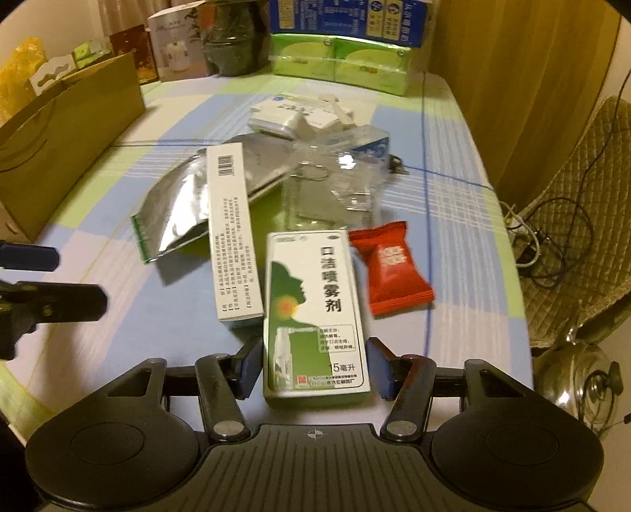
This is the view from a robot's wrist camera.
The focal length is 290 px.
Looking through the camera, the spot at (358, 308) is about 0.153 m away.
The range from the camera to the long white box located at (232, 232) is 0.174 m.
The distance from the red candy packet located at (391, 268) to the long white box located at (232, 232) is 0.108 m.
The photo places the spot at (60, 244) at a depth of 0.245 m.
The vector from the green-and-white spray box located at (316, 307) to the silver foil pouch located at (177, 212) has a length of 0.134 m.
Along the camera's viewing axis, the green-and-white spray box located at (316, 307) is 0.153 m out.
